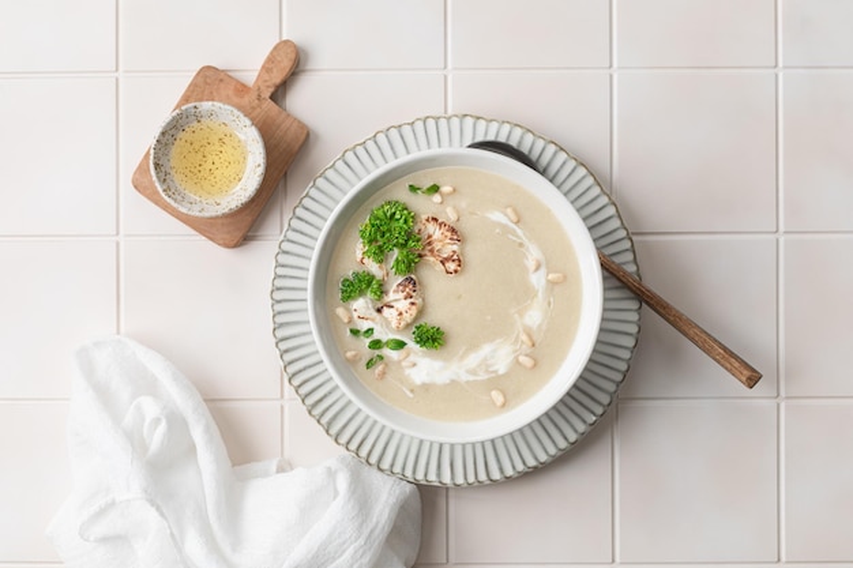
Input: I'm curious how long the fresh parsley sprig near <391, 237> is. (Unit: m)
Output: Roughly 0.045 meters.
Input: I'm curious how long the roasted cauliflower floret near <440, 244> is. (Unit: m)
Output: Roughly 0.039 meters.
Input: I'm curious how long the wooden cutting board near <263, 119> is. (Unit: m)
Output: Roughly 0.137 meters.
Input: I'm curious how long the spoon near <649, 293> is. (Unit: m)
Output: Roughly 0.225 meters.
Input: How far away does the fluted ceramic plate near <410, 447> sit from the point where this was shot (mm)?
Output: Looks like 795 millimeters.
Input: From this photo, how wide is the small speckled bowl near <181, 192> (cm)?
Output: Maybe 7.4 centimeters.
